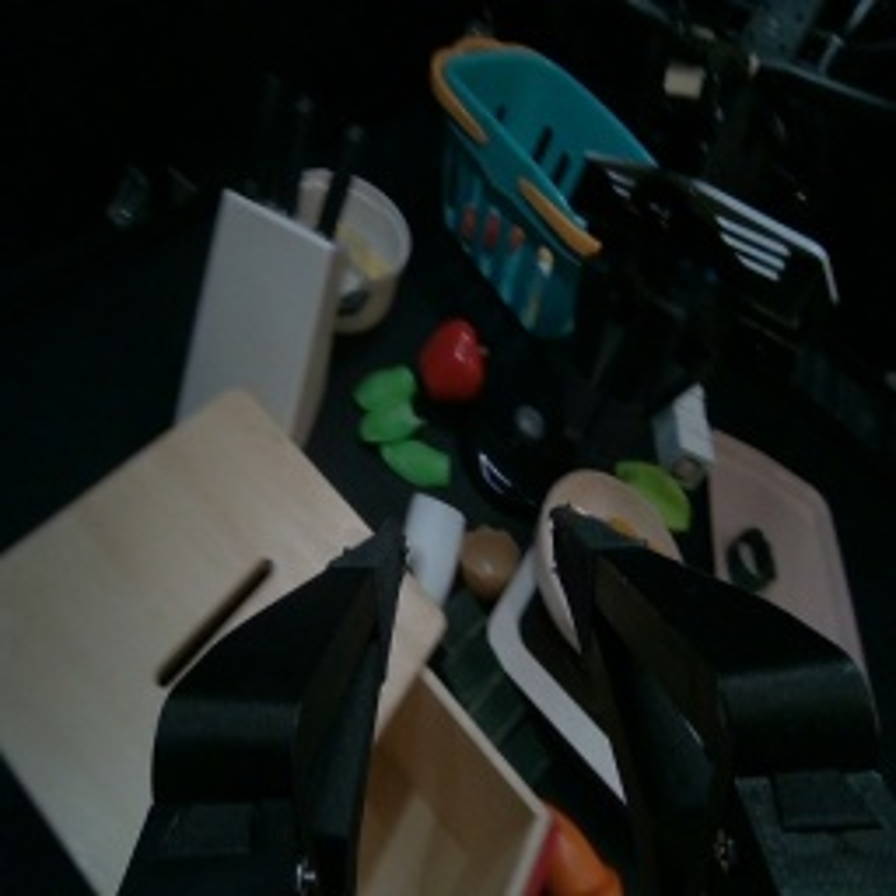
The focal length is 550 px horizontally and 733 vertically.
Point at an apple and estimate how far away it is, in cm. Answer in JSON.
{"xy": [453, 358], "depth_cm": 44.7}
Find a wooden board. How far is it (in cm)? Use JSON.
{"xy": [155, 649], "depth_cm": 21.2}
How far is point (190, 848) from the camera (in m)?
0.069
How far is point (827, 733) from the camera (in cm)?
7.0
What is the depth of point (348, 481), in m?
0.416
